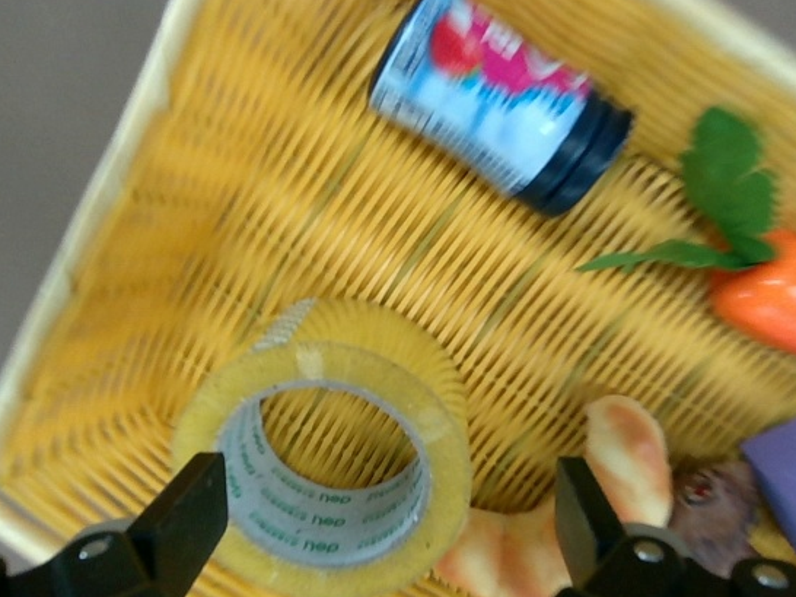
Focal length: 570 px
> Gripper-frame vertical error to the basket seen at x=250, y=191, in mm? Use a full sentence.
The up/down offset of the basket seen at x=250, y=191 from the tool axis, in gripper coordinates, is 81mm up.
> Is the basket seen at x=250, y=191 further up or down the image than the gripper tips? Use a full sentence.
The basket seen at x=250, y=191 is further up in the image.
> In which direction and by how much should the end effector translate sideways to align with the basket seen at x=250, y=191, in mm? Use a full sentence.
Measured sideways from the fingers, the position of the basket seen at x=250, y=191 is 64mm left.
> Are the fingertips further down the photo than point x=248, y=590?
No.
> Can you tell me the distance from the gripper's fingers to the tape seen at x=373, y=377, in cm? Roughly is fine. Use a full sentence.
The distance from the fingertips to the tape seen at x=373, y=377 is 4cm.
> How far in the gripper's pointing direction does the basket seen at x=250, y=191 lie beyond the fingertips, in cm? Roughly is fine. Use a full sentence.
In the gripper's forward direction, the gap from the tips to the basket seen at x=250, y=191 measures 8cm.
